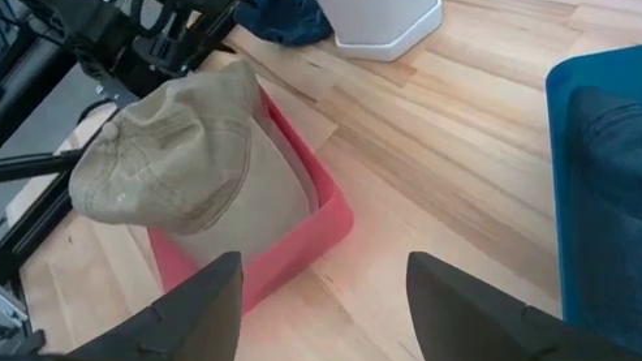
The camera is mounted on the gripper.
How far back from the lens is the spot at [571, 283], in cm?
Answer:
29.4 centimeters.
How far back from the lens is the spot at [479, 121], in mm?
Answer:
401 millimeters.
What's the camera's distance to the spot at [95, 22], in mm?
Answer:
537 millimeters.
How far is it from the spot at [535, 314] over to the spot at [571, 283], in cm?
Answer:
26.0 centimeters.
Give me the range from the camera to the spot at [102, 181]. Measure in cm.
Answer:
37.1 centimeters.
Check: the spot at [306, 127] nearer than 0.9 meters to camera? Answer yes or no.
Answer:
Yes.
